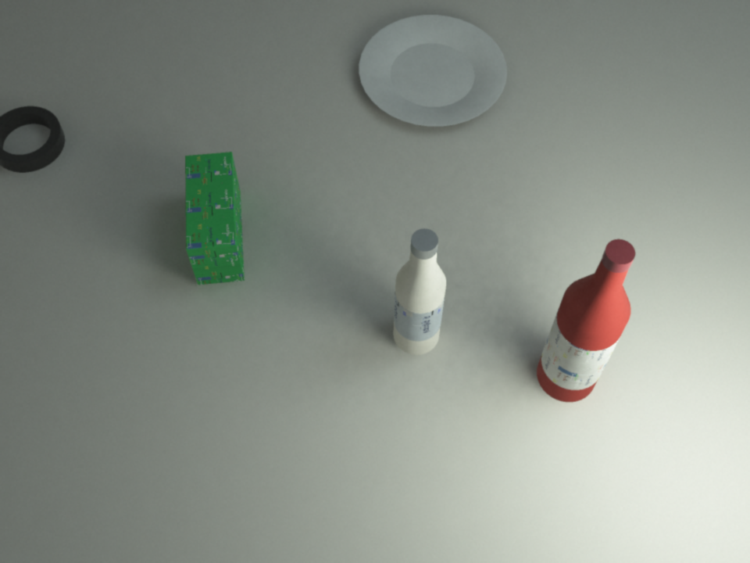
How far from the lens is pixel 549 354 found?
3.656ft

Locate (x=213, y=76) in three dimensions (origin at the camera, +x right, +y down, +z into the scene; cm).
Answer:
(-25.1, -31.9, 144.4)

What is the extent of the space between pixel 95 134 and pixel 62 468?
0.52m

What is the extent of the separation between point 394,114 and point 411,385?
1.414 ft

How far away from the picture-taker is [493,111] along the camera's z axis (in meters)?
1.41

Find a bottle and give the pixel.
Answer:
(587, 327)

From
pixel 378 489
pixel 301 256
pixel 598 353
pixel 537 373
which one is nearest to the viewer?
pixel 598 353

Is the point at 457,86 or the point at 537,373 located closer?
the point at 537,373

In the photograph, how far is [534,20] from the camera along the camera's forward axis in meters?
1.50

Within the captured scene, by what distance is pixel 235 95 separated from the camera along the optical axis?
142.5 centimetres

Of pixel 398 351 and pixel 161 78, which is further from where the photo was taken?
pixel 161 78

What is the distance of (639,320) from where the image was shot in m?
1.23

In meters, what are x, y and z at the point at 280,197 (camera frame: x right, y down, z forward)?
(-0.135, -0.120, 1.330)

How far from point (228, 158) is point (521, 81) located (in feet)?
1.60

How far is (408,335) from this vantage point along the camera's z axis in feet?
3.81

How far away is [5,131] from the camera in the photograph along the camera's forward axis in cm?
137.7

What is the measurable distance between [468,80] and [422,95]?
0.08 meters

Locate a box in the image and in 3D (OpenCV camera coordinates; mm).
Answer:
(213, 218), at (-208, -81, 1200)

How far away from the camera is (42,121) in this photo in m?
1.39
